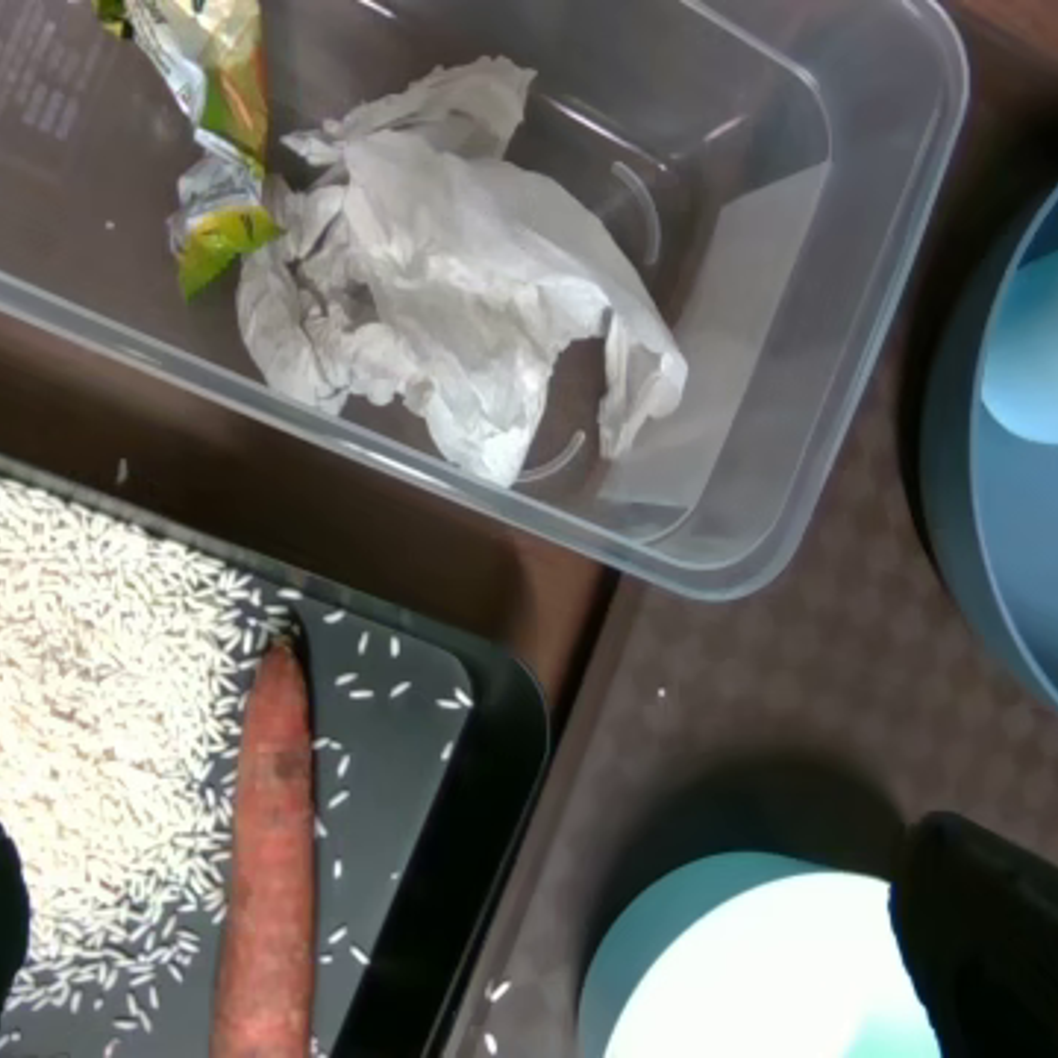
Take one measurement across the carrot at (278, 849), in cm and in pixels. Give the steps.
Actual size ≈ 2.1 cm
Endpoints: (233, 846), (312, 852)
Size in pixels = √((312 − 233)² + (852 − 846)²) = 79 px
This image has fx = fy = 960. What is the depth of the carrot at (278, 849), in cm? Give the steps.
Depth = focal length × actual size / size in pixels = 960 × 2.1 / 79 = 25.5 cm
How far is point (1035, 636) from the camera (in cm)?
31.3
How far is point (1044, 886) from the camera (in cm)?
7.4
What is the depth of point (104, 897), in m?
0.255
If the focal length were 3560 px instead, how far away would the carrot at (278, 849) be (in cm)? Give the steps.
Depth = focal length × actual size / size in pixels = 3560 × 2.1 / 79 = 94.6 cm
